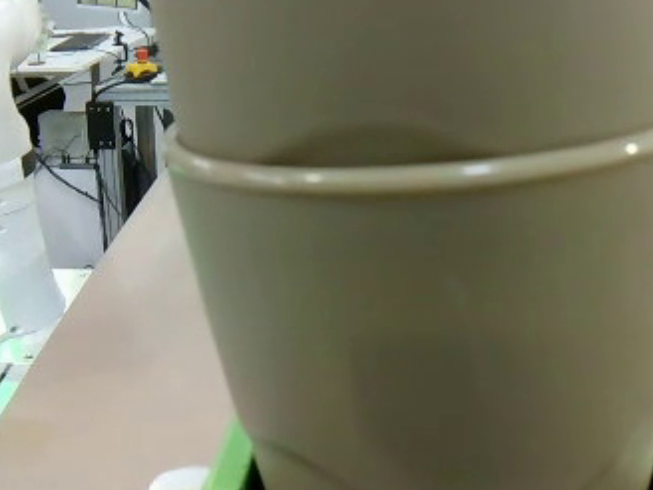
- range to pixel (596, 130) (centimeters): 6.3
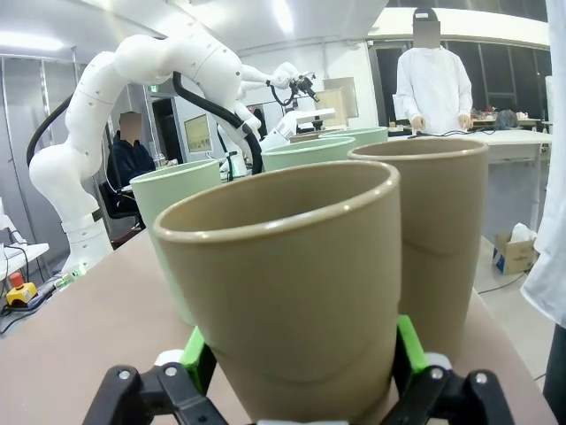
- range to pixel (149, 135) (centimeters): 556.5
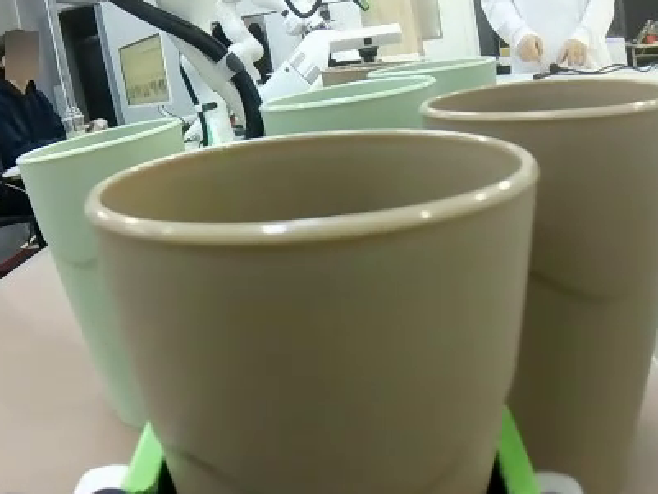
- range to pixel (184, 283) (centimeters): 7.0
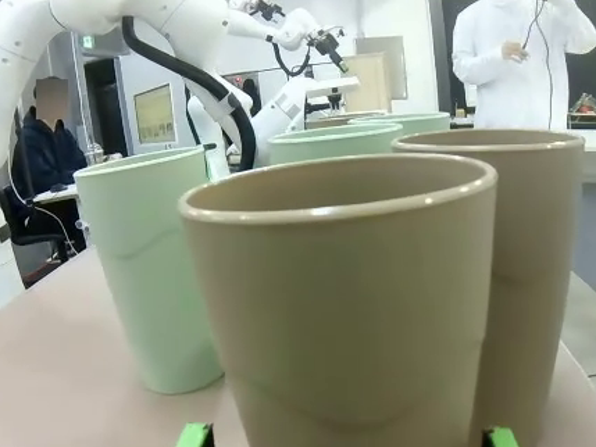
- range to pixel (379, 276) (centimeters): 9.9
